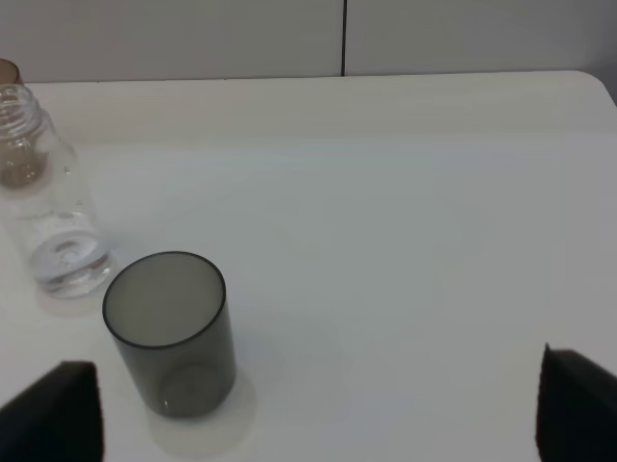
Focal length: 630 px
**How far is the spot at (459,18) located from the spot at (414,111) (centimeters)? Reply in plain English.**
About 10.7 centimeters.

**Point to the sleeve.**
I can't find the sleeve in this picture.

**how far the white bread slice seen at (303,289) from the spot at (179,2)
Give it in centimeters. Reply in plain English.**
I'd need a view that shows the white bread slice, and this one doesn't.

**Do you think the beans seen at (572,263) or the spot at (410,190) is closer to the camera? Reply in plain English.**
I'd need a view that shows the beans, and this one doesn't.

